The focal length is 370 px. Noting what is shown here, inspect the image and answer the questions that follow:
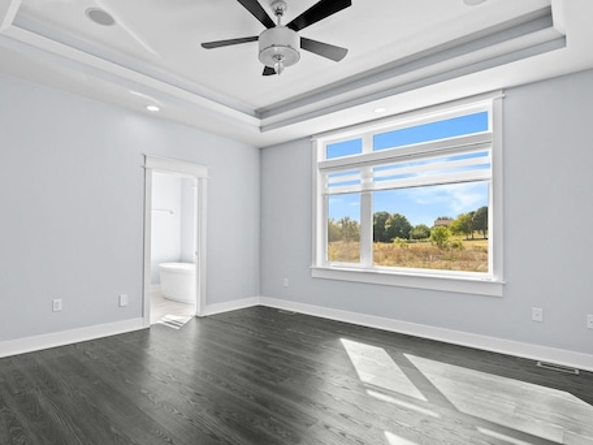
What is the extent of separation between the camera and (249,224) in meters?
5.79

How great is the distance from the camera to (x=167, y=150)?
4.63 m

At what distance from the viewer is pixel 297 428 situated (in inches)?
82.9

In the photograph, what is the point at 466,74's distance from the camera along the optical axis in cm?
344

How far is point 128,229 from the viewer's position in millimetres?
4197

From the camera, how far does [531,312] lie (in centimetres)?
352

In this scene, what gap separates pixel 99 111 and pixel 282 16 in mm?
2316

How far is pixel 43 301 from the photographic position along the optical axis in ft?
11.4

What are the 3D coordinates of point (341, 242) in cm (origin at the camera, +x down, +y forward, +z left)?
(29, 519, -62)

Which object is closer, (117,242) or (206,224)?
(117,242)

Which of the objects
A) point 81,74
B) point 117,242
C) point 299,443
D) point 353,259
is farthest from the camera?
point 353,259

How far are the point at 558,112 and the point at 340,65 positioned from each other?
203 centimetres

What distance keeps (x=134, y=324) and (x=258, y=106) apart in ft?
10.3

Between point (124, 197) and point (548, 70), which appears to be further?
point (124, 197)

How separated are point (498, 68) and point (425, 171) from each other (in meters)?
1.30

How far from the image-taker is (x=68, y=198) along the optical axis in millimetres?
3691

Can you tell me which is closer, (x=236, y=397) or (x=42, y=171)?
(x=236, y=397)

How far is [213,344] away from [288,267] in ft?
6.72

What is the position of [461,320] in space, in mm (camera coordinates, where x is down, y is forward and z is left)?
(1039, 3926, -1722)

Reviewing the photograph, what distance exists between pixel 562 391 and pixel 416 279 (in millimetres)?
1723

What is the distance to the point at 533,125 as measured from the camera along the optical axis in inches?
141

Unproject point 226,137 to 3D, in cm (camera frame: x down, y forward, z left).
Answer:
(-124, 539, 103)

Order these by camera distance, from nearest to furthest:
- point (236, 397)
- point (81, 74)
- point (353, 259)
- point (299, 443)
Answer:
point (299, 443)
point (236, 397)
point (81, 74)
point (353, 259)
